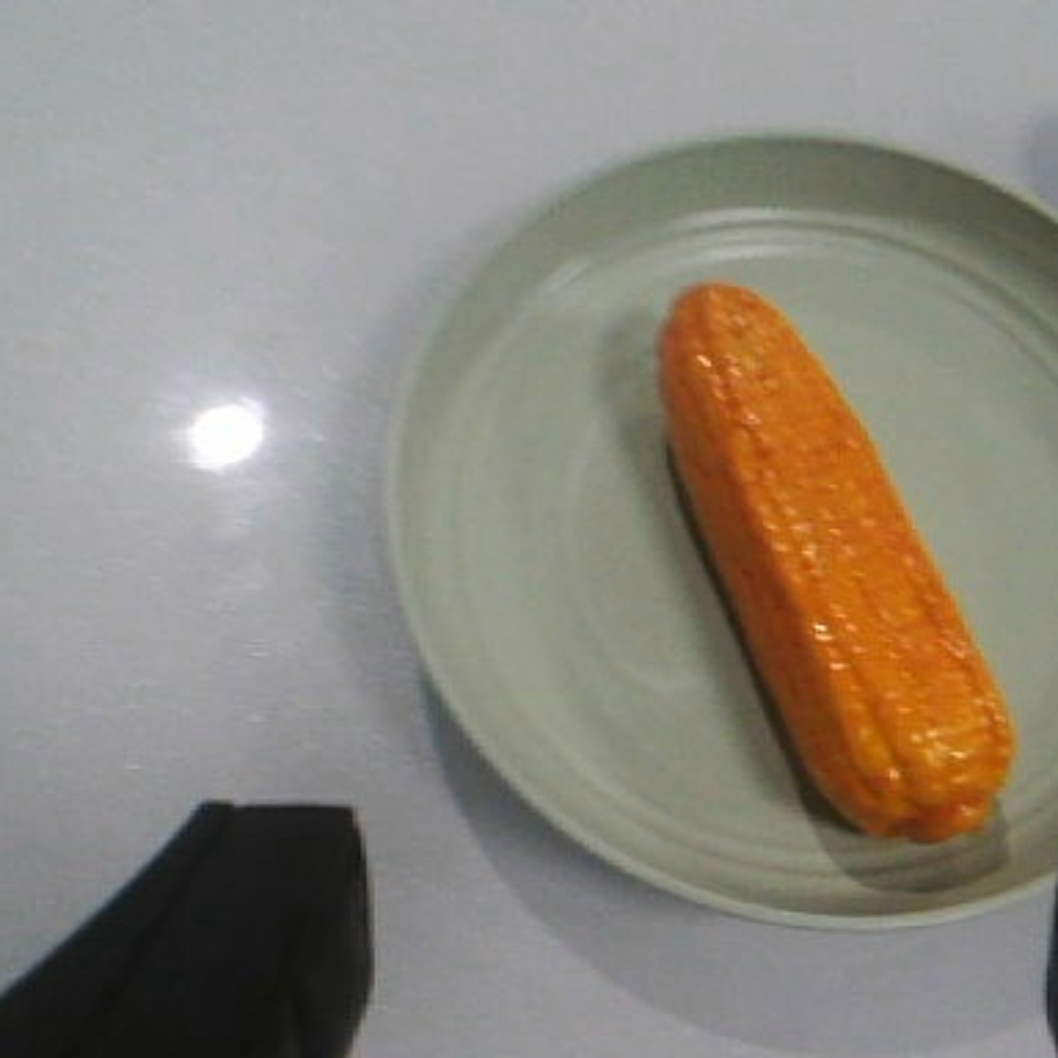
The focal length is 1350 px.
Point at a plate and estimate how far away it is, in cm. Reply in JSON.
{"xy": [1045, 420], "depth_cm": 34.2}
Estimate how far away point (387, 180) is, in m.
0.348
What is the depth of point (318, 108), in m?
0.354
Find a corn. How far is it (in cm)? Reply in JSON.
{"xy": [888, 701], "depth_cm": 26.7}
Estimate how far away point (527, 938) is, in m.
0.281
